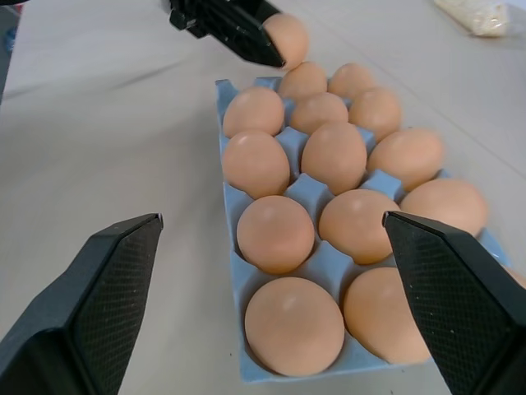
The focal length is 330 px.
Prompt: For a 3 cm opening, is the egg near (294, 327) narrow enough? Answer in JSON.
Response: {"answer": false}

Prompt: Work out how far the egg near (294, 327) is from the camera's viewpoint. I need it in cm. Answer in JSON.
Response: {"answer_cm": 12.6}

